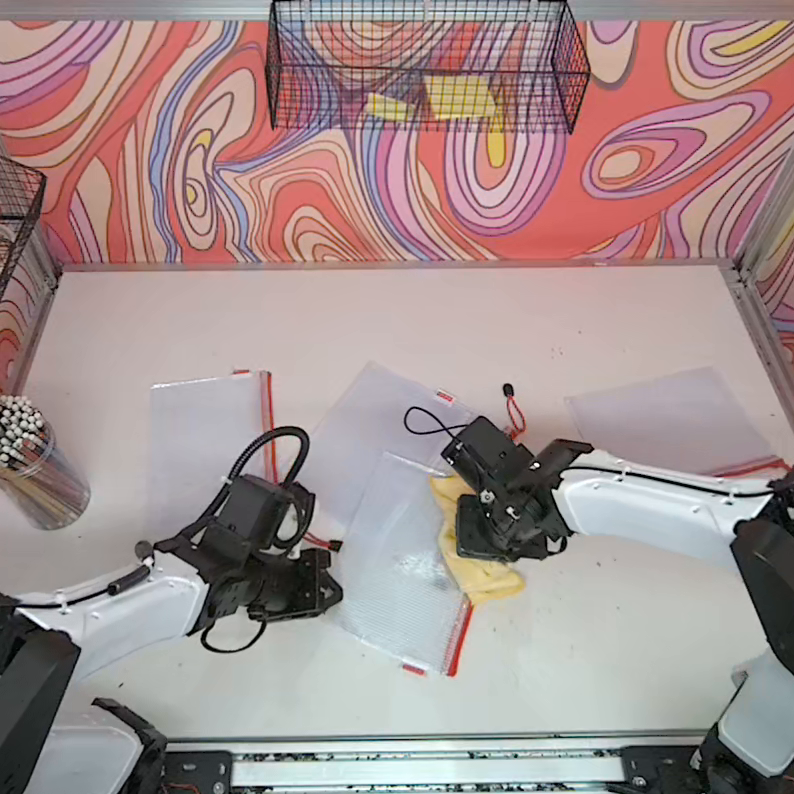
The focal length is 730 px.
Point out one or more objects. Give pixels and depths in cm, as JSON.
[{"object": "yellow sticky note pad", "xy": [452, 94], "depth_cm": 91.5}, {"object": "small yellow sticky note", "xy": [392, 107], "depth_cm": 83.9}]
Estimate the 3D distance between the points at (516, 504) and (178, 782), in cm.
45.4
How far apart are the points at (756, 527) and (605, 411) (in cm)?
57.5
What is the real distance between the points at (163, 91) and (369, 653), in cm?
78.7
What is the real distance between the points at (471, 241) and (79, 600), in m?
0.895
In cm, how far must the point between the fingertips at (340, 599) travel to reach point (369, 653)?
6.8
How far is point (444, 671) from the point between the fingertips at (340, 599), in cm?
14.2
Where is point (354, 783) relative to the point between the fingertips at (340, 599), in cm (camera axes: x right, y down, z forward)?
1.8, 15.5, -10.3
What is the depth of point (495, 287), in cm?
125.6
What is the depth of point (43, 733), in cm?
45.2
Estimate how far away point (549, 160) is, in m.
1.124
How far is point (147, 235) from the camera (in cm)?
121.9
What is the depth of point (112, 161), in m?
1.114
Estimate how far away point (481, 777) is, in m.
0.768
